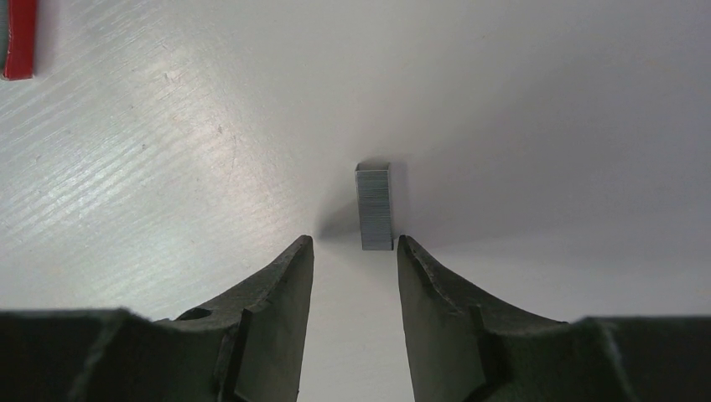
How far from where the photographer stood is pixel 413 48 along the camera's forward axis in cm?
11.7

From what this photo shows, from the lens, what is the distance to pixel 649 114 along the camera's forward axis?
4.59 inches

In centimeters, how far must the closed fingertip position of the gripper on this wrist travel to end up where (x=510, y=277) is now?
6.8

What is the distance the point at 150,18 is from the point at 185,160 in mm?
52

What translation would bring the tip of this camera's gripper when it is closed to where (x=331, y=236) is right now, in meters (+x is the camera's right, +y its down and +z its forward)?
(-0.010, -0.002, 0.005)

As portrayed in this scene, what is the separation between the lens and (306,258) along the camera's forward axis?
12.6cm

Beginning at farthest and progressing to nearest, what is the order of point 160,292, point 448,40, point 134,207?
1. point 160,292
2. point 134,207
3. point 448,40

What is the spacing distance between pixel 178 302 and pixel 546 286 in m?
0.18

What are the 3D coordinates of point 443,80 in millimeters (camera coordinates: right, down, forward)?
(28, -40, 120)

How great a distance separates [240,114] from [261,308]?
84 mm

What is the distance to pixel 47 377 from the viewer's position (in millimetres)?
30

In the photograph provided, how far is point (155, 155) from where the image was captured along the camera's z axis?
0.15 metres

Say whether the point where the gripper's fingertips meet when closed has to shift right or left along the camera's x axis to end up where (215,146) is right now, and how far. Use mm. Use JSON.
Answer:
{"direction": "left", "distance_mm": 55}

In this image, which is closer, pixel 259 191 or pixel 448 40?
pixel 448 40

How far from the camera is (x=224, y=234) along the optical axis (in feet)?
0.53

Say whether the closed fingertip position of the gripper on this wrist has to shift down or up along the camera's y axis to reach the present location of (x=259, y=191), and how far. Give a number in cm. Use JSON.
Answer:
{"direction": "up", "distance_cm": 2.1}

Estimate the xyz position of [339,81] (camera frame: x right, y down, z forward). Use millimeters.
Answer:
(-7, -41, 125)

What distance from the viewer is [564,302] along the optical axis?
0.15 m

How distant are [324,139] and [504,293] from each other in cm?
10.1

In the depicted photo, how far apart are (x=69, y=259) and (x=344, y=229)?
146mm

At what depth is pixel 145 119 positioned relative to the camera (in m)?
0.14

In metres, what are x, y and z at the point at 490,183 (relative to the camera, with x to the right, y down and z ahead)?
(0.049, -0.007, 0.134)

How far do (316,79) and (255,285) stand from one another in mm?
73

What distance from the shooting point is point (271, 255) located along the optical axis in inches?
6.43

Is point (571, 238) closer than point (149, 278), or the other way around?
point (571, 238)

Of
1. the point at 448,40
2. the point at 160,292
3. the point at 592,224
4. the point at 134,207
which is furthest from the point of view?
the point at 160,292

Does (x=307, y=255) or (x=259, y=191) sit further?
(x=259, y=191)
